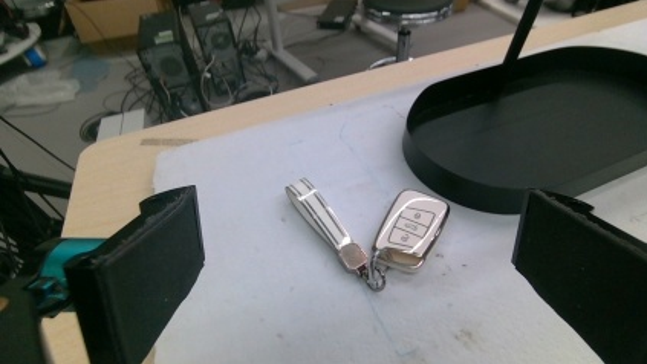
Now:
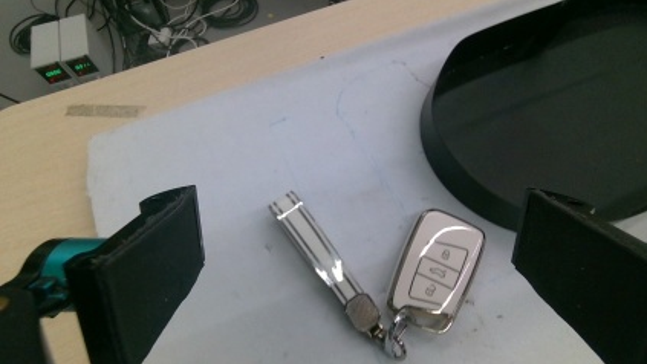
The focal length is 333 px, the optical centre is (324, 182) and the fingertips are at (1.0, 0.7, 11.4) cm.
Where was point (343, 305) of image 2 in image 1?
[338, 251]
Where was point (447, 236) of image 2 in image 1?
[417, 204]
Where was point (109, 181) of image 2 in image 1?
[169, 178]
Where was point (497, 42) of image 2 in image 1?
[460, 92]
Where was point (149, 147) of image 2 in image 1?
[200, 158]
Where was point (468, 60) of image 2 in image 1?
[439, 103]
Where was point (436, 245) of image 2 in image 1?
[409, 209]
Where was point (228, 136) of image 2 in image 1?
[258, 152]
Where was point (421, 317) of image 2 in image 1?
[397, 256]
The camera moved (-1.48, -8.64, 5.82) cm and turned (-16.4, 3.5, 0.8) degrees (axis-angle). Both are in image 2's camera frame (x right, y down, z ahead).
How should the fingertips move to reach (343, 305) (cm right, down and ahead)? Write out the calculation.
Match in image 1: (338, 251)
Lens distortion: small
With the camera's turn undone = (338, 251) rotated by (16.4, -3.5, -0.8) degrees = (318, 155)
Shift in y = 155 - 305 = -150 px
Pixels from centre = 155 - 182 = -27 px
Depth = (focal length * move down - pixels from centre * move ahead) / shift = (333 * (-8.64) - (-27) * 5.82) / (-150) = (-2877.12 - (-157.14)) / (-150) = -2719.98 / (-150) = 18.1 cm
Right of the camera = (x - centre x) * depth / focal length = (343 - 324) * 18.1 / 333 = 1.0 cm
Down from the camera = (y - centre y) * depth / focal length = (305 - 182) * 18.1 / 333 = 6.7 cm
From the fingertips = (right, down, depth) - fingertips = (1.0, 6.7, 18.1) - (1.0, 0.7, 11.4) = (0.0, 6.0, 6.7) cm
Between the fingers? no
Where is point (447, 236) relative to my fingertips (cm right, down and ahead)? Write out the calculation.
Match in image 1: (417, 204)
Lens distortion: small
With the camera's turn undone = (417, 204) rotated by (16.4, -3.5, -0.8) degrees = (397, 107)
Shift in y = 107 - 236 = -129 px
Pixels from centre = 107 - 182 = -75 px
Depth = (focal length * move down - pixels from centre * move ahead) / shift = (333 * (-8.64) - (-75) * 5.82) / (-129) = (-2877.12 - (-436.5)) / (-129) = -2440.62 / (-129) = 18.9 cm
Right of the camera = (x - centre x) * depth / focal length = (447 - 324) * 18.9 / 333 = 7.0 cm
Down from the camera = (y - centre y) * depth / focal length = (236 - 182) * 18.9 / 333 = 3.1 cm
From the fingertips = (right, down, depth) - fingertips = (7.0, 3.1, 18.9) - (1.0, 0.7, 11.4) = (6.0, 2.4, 7.5) cm
Between the fingers? no
